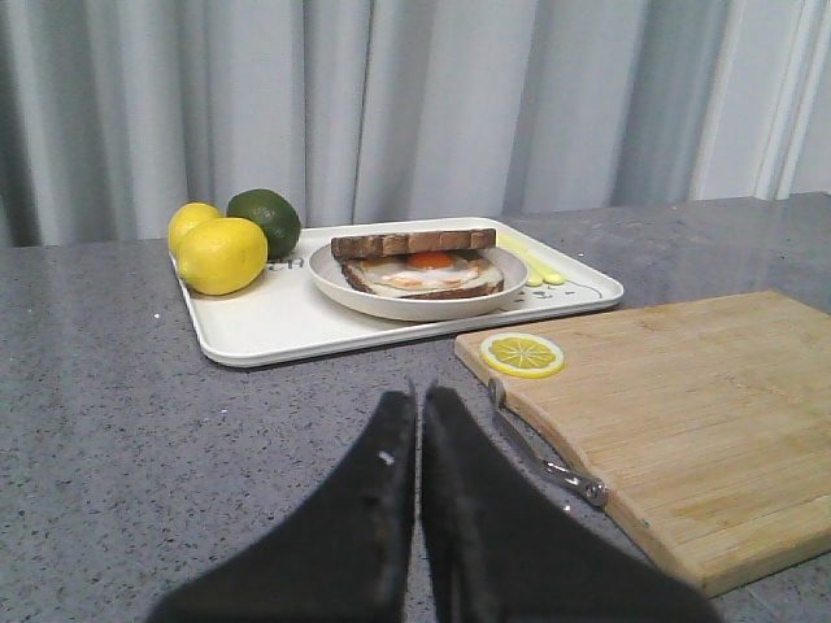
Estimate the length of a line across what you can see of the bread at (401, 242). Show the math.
Real span ~ 14.8 cm
Edges: (331, 249), (495, 235)
Apparent span = sqrt((495 - 331)**2 + (249 - 235)**2) = 165 px
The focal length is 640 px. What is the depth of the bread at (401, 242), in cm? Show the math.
Depth = focal length * real span / apparent span = 640 * 14.8 / 165 = 57.4 cm
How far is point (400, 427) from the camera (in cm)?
10.4
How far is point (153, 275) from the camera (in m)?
0.585
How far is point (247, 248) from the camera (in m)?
0.543
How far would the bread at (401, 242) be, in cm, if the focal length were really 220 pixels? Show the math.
Depth = focal length * real span / apparent span = 220 * 14.8 / 165 = 19.7 cm
